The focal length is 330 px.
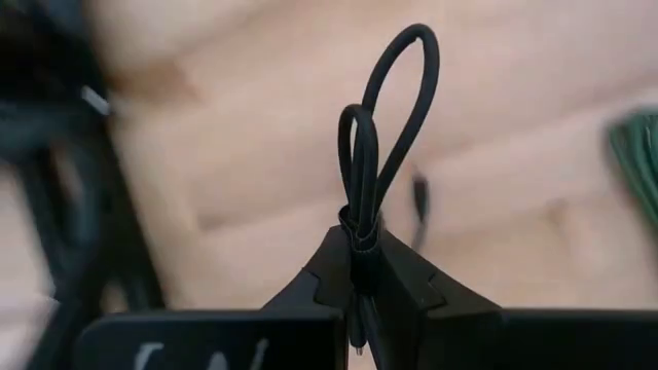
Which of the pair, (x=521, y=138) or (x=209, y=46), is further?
(x=209, y=46)

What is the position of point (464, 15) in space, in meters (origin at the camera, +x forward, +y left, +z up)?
(0.204, -0.082, 0.107)

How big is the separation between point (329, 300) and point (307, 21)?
207 mm

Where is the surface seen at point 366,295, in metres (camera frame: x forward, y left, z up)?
(0.091, -0.009, -0.029)

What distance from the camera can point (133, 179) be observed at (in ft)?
0.818

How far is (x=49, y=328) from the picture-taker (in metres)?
0.174

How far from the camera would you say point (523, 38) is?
0.654 feet

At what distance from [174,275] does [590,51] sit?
31.2cm

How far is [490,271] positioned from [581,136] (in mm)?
98

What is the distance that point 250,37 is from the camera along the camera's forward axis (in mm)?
228

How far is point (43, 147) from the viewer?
0.793 feet

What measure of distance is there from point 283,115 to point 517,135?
15.0 cm

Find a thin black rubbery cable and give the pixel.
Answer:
[387,122]

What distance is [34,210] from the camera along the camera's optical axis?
0.247 m

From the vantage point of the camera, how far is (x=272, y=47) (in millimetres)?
226

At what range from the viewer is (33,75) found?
0.224 m

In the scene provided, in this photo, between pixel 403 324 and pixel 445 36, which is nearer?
pixel 403 324
